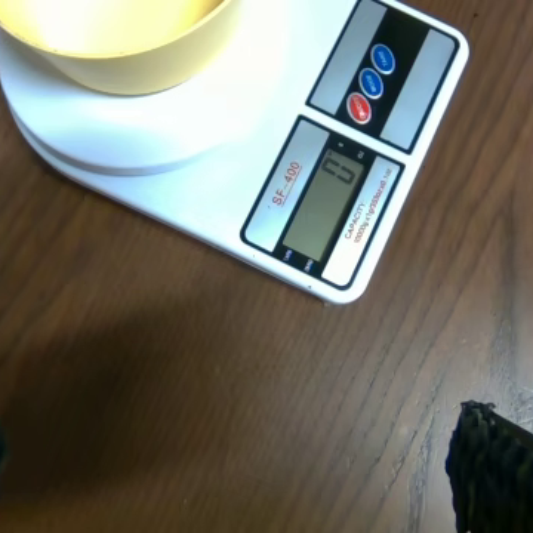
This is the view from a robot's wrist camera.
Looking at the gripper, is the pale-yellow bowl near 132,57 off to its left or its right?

left

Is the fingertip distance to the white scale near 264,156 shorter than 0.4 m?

yes

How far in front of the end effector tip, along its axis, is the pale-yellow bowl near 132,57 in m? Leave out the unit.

0.12

